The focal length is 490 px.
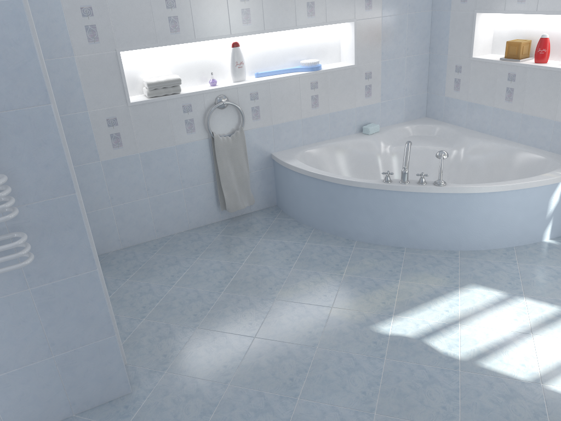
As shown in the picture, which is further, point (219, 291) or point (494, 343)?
point (219, 291)

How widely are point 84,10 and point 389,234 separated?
232 centimetres

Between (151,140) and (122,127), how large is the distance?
205mm

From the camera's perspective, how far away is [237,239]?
3.49m

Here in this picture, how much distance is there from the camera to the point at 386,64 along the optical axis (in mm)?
3960

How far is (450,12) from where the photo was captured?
381 cm

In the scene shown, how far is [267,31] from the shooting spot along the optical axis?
340 cm

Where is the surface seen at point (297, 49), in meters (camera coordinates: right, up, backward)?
(0.13, 1.25, -3.76)

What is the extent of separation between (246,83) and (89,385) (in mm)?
2226

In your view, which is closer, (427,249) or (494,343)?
(494,343)

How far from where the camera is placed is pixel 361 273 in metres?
2.98

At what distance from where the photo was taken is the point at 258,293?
113 inches

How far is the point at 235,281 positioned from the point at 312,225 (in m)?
0.83

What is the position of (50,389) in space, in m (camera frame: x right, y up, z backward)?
(-0.97, -0.75, -2.04)

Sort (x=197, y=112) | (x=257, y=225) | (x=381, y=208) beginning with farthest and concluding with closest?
(x=257, y=225) > (x=197, y=112) > (x=381, y=208)

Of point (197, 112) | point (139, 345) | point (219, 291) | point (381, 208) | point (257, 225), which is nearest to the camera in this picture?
point (139, 345)

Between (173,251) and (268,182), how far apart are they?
944mm

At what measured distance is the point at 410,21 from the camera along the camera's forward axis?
392 cm

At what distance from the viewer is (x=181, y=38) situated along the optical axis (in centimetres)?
316

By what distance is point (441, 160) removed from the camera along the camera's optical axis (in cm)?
304

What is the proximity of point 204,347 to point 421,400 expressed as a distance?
1071 millimetres

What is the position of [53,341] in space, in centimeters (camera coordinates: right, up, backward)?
(-92, -53, -197)

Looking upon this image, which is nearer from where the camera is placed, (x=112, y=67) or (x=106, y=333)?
(x=106, y=333)
